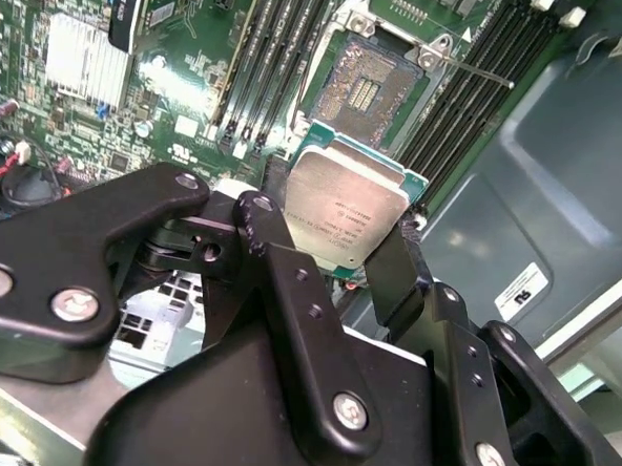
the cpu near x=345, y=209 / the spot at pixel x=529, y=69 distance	18.3cm
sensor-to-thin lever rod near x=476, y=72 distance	25.1cm
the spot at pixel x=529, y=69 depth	25.1cm
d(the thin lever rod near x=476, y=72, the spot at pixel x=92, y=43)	22.7cm
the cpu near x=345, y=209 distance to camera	14.6cm
